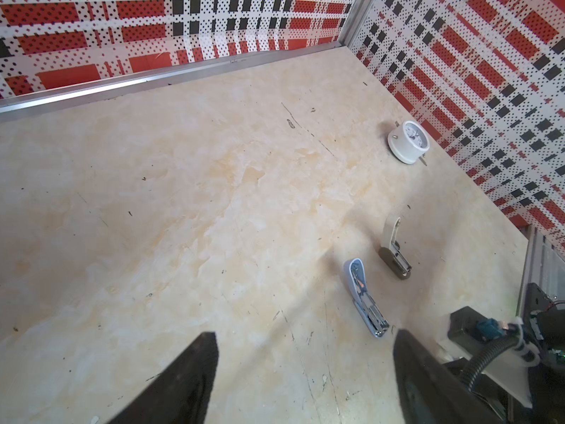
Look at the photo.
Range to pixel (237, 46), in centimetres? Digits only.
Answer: 52.5
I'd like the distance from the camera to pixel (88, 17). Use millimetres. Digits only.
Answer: 342
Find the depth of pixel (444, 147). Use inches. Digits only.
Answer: 26.3
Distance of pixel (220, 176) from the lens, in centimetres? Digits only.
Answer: 36.4
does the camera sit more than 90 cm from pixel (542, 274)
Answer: nope
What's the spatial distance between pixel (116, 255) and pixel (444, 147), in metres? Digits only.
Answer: 0.804
